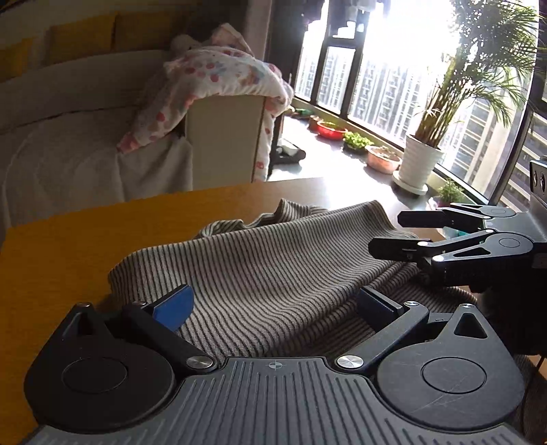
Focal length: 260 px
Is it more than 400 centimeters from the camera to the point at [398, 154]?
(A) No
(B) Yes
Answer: (A)
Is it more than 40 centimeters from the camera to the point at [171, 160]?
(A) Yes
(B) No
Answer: (A)
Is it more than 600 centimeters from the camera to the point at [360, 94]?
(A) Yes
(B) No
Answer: (B)
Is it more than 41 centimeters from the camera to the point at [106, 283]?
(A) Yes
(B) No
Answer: (B)
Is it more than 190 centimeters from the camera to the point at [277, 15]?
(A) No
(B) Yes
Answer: (A)
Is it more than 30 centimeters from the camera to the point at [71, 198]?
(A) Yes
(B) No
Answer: (A)
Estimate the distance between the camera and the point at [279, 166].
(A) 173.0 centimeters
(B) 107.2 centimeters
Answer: (A)
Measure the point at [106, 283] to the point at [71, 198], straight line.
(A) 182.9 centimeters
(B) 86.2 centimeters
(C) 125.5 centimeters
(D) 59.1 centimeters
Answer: (D)
